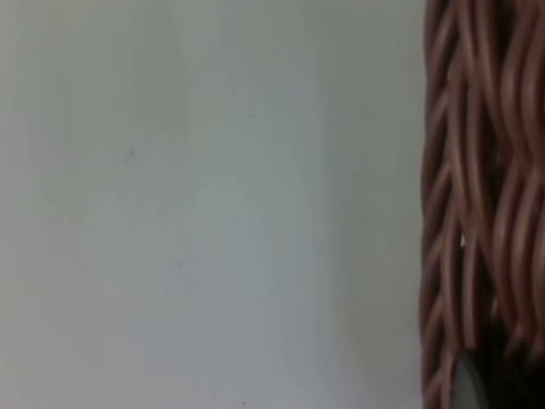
Prompt: Could you tell me how far apart pixel (160, 28) and pixel (131, 368) really are?
1) 6.9 cm 2) 3.1 cm 3) 10.2 cm 4) 4.6 cm
Response: 3

Prompt: Find the depth of pixel (169, 189).
1) 5.2 cm 2) 23.5 cm 3) 2.4 cm 4) 11.0 cm
Response: 2

Prompt: Distance of pixel (83, 367) relative to pixel (169, 189)?
1) 5.8 cm 2) 11.5 cm 3) 22.8 cm
Response: 1

Prompt: From this vantage point, how far off is pixel (131, 368)?
1) 23.7 cm 2) 47.1 cm
Response: 1

Prompt: how far pixel (140, 144) from pixel (60, 110)
1) 2.5 cm 2) 1.2 cm
Response: 1

Prompt: Please tell me the depth of pixel (60, 110) as seen from the camera.
1) 21.4 cm 2) 46.1 cm
Response: 1

Prompt: Pixel (83, 367) — depth?
1) 103.6 cm 2) 48.7 cm 3) 220.4 cm 4) 22.9 cm
Response: 4

